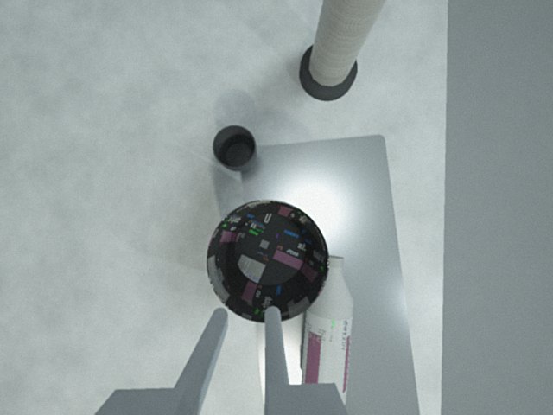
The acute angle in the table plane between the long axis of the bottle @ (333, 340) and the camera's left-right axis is 85 deg.
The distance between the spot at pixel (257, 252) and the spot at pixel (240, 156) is 0.154 metres.
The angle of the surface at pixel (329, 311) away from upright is 77 deg.
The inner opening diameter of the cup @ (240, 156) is 0.056 metres.
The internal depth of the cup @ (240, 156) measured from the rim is 0.052 metres.
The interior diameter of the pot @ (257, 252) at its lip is 0.133 metres.
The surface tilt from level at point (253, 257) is 0 deg.
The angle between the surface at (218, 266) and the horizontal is 86 deg.
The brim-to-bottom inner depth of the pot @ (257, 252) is 0.106 metres.
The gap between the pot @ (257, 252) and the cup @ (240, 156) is 0.057 metres.
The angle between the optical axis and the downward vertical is 3 deg.
